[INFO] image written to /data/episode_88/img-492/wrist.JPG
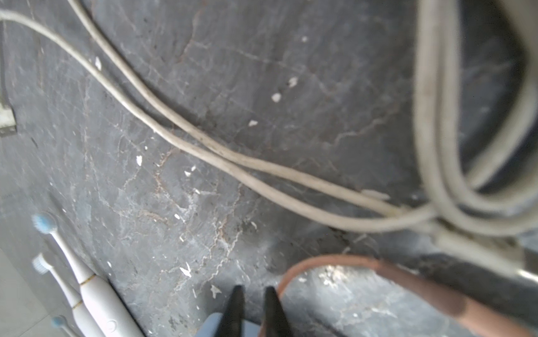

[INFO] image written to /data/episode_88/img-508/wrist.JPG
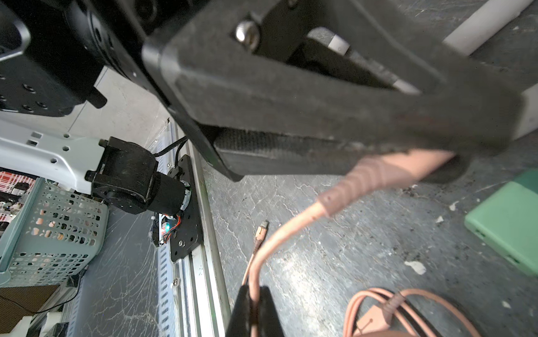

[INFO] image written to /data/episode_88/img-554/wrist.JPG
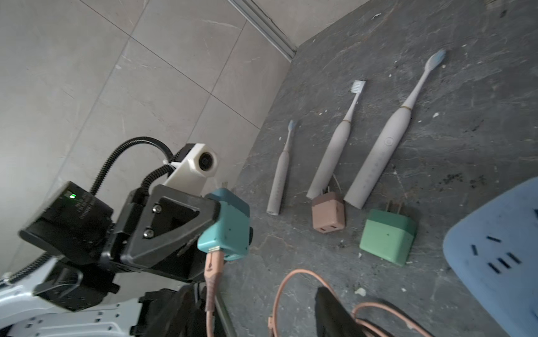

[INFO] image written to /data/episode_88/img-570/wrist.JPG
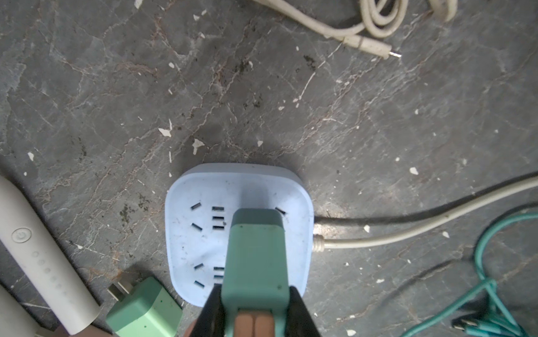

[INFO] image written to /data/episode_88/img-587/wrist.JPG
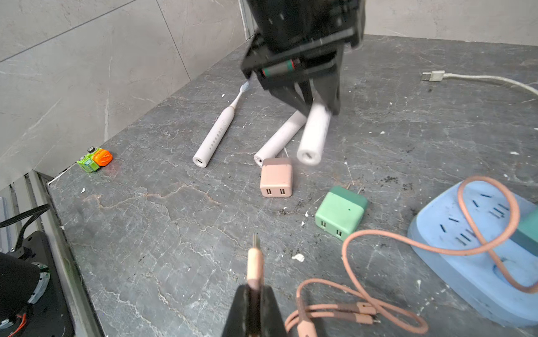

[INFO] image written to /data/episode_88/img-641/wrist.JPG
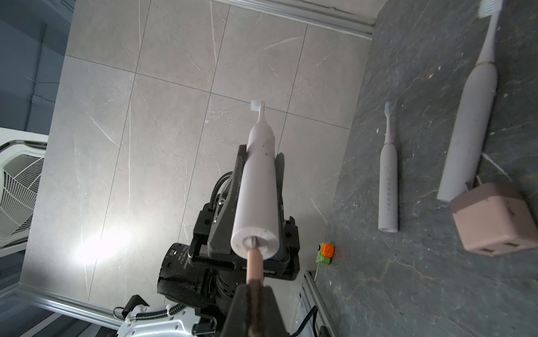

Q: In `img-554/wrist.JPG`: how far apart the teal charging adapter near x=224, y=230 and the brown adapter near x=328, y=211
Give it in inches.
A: It's about 7.1 in.
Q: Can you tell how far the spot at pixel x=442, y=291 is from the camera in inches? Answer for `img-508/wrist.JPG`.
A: Estimated at 6.0 in.
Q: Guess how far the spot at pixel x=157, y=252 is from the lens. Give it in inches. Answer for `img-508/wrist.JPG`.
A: 14.7 in from the camera.
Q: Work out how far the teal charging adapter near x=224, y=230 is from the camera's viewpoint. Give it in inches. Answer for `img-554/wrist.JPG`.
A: Roughly 6.2 in.
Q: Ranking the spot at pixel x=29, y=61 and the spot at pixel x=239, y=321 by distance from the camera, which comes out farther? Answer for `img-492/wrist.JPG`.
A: The spot at pixel x=29, y=61, by depth.
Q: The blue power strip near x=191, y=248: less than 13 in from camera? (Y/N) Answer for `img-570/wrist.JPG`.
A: Y
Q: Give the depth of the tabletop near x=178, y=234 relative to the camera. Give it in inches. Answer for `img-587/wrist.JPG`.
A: 10.8 in, roughly.
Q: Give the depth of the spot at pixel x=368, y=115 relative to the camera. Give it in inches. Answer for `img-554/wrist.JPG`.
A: It's 13.7 in away.
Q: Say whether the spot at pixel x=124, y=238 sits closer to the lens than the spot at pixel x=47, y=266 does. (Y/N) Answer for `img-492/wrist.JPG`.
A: Y
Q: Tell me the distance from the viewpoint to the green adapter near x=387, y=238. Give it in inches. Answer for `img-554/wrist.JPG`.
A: 8.6 in, roughly.
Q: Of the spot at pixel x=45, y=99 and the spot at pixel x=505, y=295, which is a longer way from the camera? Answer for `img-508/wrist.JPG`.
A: The spot at pixel x=505, y=295.
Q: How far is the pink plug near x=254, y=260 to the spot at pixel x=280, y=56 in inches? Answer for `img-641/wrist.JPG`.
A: My estimate is 26.6 in.
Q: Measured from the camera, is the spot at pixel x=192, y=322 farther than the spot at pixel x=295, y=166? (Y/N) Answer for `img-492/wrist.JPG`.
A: Y
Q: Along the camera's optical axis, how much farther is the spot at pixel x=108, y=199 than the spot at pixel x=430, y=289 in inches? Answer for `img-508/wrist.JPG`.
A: by 4.8 in
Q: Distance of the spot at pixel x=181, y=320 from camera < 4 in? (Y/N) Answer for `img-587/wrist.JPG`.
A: N
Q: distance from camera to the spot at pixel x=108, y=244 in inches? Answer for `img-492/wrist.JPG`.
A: Roughly 6.9 in from the viewpoint.
